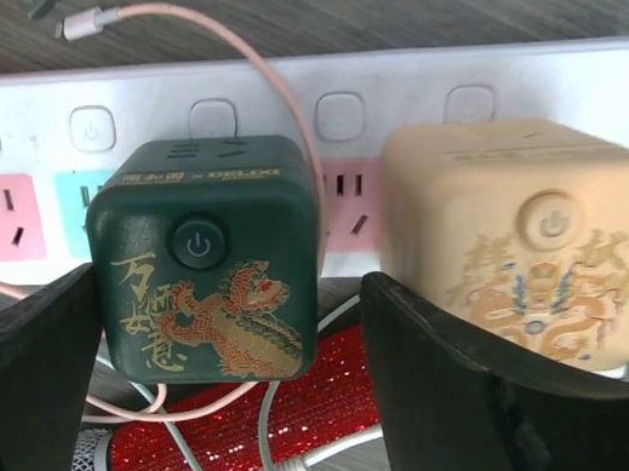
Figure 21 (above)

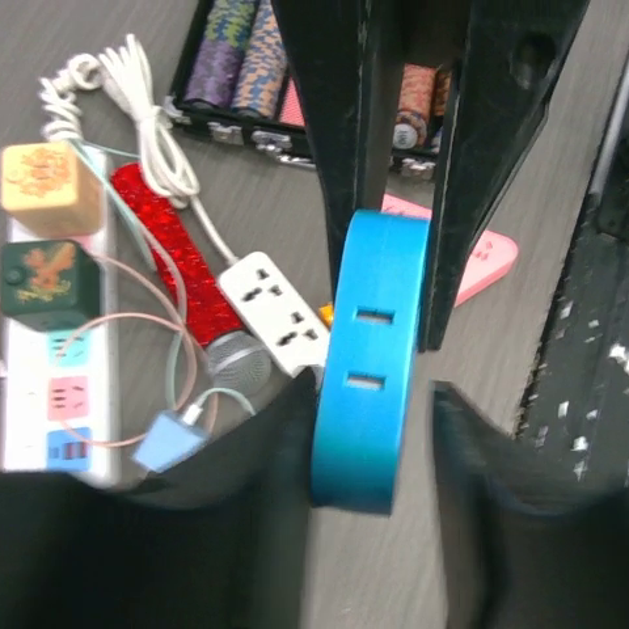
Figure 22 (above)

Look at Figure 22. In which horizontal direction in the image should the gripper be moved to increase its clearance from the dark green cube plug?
right
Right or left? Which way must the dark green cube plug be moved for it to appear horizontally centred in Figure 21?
right
